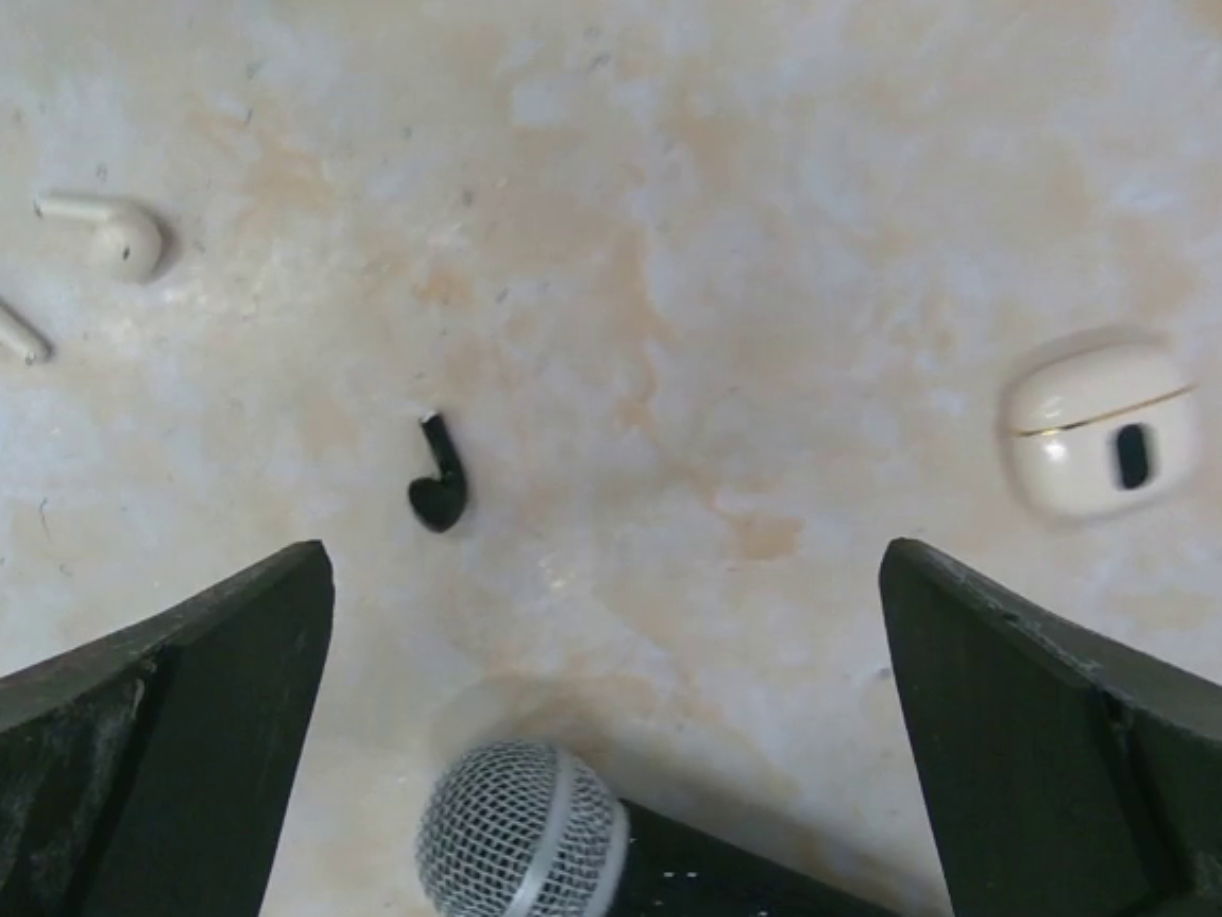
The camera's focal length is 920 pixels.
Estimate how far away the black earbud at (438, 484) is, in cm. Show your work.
Actual span ≈ 3.1 cm
Opposite edges: (438, 414), (438, 531)
Span in pixels = 531 - 414 = 117 px
Depth = focal length * actual span / span in pixels = 920 * 3.1 / 117 = 24.4 cm
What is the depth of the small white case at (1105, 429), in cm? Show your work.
Actual span ≈ 5.2 cm
Opposite edges: (1009, 462), (1192, 401)
Span in pixels = sqrt((1192 - 1009)^2 + (462 - 401)^2) = 193 px
Depth = focal length * actual span / span in pixels = 920 * 5.2 / 193 = 24.8 cm
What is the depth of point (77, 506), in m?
0.24
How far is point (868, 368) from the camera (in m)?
0.26
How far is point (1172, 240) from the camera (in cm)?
27.1
